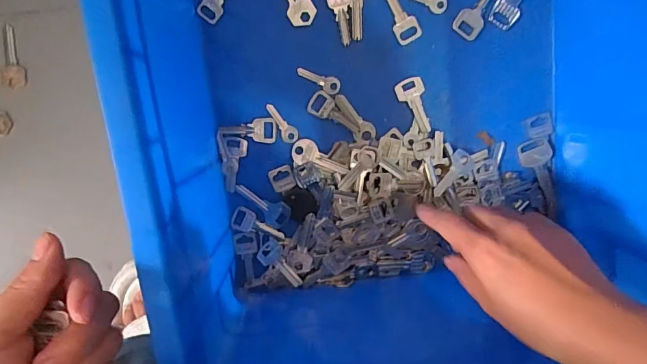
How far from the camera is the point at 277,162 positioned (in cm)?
36.4

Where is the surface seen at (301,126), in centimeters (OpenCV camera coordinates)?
(-1.9, -4.8, 35.8)

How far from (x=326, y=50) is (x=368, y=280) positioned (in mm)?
209

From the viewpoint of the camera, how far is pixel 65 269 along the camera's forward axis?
205 mm

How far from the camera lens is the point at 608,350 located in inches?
7.97

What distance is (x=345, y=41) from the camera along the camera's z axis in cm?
34.5

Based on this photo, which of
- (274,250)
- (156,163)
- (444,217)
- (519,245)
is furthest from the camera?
(274,250)

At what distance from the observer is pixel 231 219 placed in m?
0.370

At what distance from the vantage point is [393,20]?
342mm

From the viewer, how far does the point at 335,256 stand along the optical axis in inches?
14.64

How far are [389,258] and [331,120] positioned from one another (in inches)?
5.35

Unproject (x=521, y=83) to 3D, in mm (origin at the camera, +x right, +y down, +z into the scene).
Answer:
(173, -86, 359)

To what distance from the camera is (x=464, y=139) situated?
1.201 ft

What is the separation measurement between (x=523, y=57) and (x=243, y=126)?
249 mm

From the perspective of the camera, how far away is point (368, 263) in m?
0.375

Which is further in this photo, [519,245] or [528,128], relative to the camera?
[528,128]

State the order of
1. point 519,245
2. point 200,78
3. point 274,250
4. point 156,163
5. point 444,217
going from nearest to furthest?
point 156,163, point 519,245, point 444,217, point 200,78, point 274,250

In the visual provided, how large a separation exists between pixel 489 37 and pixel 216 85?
23.5cm

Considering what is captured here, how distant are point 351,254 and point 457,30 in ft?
0.702

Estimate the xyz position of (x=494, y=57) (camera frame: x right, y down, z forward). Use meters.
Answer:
(0.148, -0.107, 0.354)

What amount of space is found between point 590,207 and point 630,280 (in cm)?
6.1

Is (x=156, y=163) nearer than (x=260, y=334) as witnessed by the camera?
Yes

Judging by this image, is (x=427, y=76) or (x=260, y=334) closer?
(x=260, y=334)
